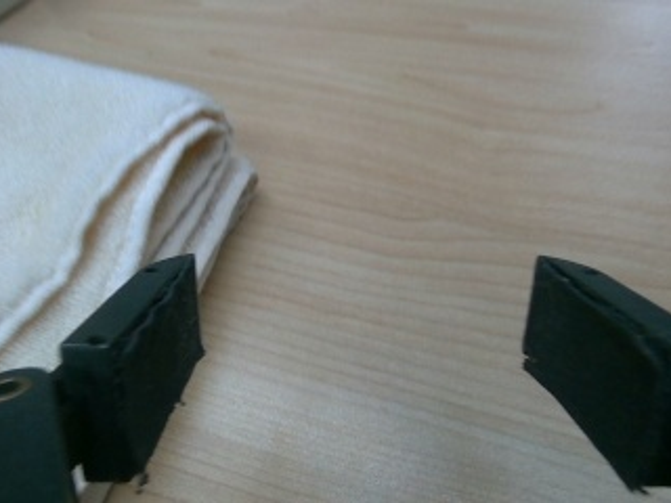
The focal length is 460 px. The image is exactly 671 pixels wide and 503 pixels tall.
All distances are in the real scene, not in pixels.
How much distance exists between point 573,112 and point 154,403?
22.1 cm

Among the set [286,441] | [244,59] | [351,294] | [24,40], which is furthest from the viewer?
[24,40]

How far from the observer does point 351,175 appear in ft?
0.653

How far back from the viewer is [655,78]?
230 mm

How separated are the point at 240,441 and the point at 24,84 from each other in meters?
0.144

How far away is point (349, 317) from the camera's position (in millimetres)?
158

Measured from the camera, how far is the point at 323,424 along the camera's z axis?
137 mm

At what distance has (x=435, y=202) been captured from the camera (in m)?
0.188

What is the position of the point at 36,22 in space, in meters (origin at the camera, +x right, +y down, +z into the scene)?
(-0.204, -0.157, 0.302)

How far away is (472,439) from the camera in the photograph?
0.436 feet

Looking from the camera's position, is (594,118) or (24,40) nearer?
(594,118)

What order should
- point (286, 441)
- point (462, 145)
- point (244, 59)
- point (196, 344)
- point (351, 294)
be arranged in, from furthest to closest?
point (244, 59), point (462, 145), point (351, 294), point (286, 441), point (196, 344)

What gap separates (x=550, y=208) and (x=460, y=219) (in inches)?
1.42

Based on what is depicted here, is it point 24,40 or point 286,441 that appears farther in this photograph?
point 24,40

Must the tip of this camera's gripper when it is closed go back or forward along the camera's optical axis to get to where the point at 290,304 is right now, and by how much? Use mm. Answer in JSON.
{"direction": "forward", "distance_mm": 49}

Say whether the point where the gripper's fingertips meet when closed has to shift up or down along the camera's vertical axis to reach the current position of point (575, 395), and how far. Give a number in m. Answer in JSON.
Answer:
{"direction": "down", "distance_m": 0.019}

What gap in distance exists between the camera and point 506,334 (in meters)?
0.152

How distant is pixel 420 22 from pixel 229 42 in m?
0.115

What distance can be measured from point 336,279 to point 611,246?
102 mm

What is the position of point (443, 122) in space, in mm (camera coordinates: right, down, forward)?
(51, -61, 217)

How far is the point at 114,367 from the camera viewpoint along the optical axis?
6.2 cm

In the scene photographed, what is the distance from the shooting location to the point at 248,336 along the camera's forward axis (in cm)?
15.5

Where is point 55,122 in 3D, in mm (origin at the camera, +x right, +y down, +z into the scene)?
(-95, -44, 151)

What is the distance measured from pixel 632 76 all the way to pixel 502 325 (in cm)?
16.6

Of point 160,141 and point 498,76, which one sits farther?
point 498,76

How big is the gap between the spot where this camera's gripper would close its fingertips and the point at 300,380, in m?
0.050

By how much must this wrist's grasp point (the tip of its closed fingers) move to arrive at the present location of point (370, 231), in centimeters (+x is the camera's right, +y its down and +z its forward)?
(0.8, -1.4, 6.8)
